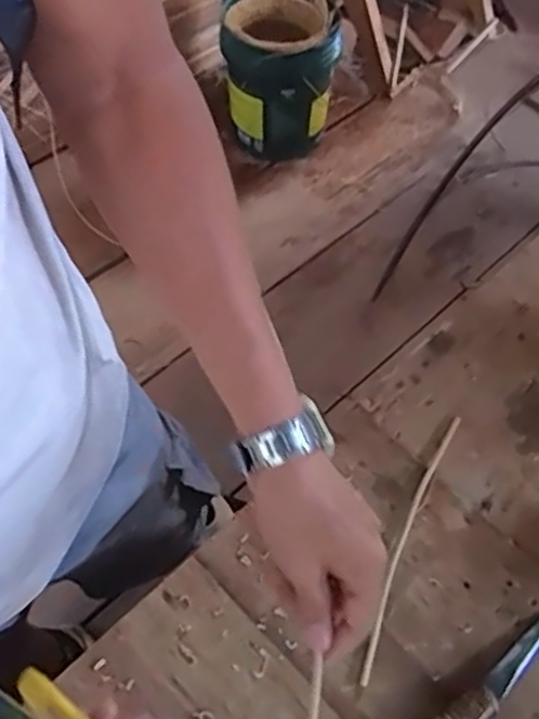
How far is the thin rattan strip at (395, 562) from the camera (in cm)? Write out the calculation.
Edge pixels: (454, 416), (359, 686)
True size ≈ 23.3 cm
Size in the image = √((454 - 359)² + (686 - 416)²) = 286 px
Focal length ≈ 700 px
Depth = focal length × true size / size in the image = 700 × 23.3 / 286 = 57.0 cm
